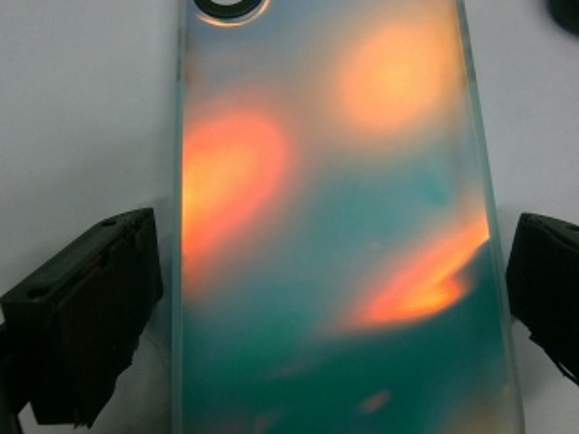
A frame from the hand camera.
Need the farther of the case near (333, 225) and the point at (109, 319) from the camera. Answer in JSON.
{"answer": "case near (333, 225)"}
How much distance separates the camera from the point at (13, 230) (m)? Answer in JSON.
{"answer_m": 0.098}
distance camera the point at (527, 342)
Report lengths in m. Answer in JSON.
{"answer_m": 0.090}
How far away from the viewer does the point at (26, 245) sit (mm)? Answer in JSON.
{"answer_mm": 97}
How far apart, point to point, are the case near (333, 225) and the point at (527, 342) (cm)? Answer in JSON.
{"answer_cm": 5.3}
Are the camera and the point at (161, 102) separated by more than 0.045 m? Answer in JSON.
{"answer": true}
